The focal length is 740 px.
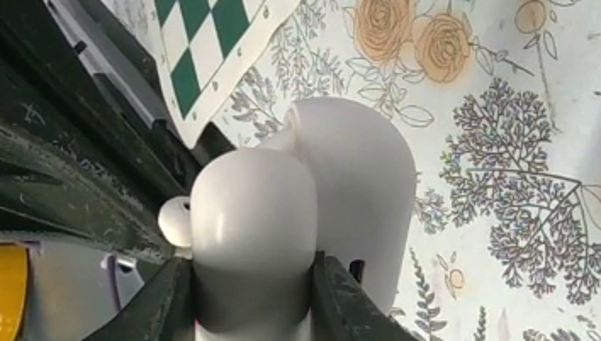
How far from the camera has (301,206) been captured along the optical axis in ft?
0.426

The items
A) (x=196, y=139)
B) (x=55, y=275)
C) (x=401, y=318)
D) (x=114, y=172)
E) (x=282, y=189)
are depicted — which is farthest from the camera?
(x=55, y=275)

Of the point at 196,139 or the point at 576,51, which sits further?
the point at 196,139

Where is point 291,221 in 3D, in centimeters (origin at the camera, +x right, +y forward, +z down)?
(-0.2, 12.9, 0.9)

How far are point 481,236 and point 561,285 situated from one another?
3.8 centimetres

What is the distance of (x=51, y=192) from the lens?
0.180m

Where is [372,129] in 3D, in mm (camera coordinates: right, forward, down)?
(14, 142, -8)

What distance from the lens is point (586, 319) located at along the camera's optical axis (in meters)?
0.242

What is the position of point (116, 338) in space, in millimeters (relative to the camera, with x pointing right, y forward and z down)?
(-24, 94, 22)

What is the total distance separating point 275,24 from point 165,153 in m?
0.170

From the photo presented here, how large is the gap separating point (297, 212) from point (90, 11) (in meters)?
0.603

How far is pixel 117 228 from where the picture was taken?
0.606 ft

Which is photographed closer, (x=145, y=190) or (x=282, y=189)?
(x=282, y=189)

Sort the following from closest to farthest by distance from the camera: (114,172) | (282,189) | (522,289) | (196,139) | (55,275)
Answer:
(282,189)
(114,172)
(522,289)
(196,139)
(55,275)

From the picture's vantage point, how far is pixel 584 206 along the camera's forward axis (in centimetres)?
24.2

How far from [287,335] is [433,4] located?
0.630 ft

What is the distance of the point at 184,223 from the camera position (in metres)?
0.176

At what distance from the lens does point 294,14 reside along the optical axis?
0.380 m

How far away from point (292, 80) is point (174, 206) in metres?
0.214

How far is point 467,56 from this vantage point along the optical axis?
282mm

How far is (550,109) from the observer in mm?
251

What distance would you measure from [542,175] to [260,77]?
0.196 meters

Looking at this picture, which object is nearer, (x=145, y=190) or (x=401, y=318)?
(x=145, y=190)
